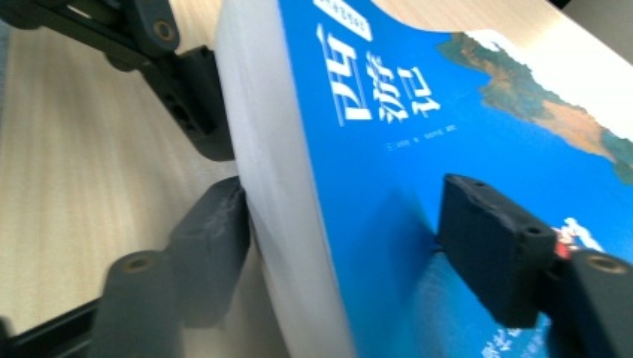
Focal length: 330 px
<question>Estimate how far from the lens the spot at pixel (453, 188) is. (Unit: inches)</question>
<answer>3.6 inches</answer>
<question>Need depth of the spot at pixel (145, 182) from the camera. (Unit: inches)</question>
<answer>4.9 inches</answer>
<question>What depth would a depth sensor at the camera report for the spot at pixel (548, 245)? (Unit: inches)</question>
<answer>2.5 inches</answer>
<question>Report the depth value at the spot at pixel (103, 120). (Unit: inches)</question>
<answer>5.3 inches</answer>
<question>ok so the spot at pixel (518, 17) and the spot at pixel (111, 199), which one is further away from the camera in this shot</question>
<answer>the spot at pixel (518, 17)</answer>
